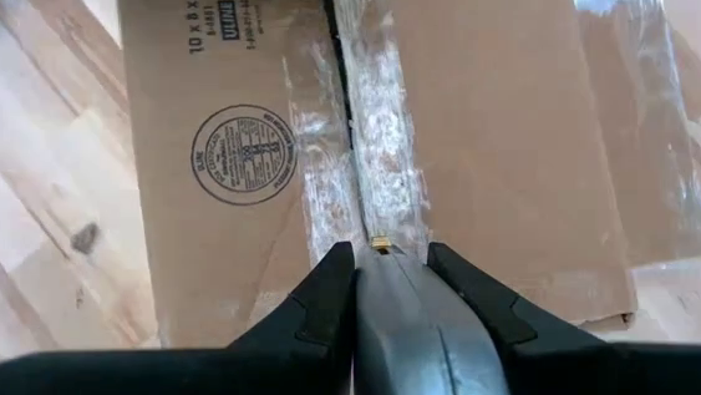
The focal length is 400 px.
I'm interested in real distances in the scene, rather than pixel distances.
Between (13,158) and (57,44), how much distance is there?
0.09 meters

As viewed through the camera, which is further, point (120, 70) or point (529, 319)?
point (120, 70)

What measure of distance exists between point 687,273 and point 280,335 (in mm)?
318

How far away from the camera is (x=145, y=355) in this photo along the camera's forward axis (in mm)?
36

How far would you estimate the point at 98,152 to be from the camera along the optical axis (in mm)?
300

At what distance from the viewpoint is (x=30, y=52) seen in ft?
0.99

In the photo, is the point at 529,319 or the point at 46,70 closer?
the point at 529,319

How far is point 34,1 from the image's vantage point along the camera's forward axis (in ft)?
0.99

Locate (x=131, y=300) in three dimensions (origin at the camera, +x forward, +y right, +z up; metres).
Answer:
(0.301, -0.162, -0.076)

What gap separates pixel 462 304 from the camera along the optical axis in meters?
0.07

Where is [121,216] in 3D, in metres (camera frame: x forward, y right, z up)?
(0.300, -0.169, -0.014)

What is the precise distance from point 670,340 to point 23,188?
1.592 feet

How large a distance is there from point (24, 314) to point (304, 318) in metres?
0.35

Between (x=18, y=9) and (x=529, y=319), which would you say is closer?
(x=529, y=319)

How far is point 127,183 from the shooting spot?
0.980 feet

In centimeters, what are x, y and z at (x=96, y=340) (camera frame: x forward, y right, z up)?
(30.4, -19.0, -10.7)

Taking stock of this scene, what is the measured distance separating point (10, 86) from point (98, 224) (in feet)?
0.41

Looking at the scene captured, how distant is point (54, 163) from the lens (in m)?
0.30

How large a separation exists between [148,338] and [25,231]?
0.408 ft

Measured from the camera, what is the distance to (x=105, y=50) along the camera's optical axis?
0.30m

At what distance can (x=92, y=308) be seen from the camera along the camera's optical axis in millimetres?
303
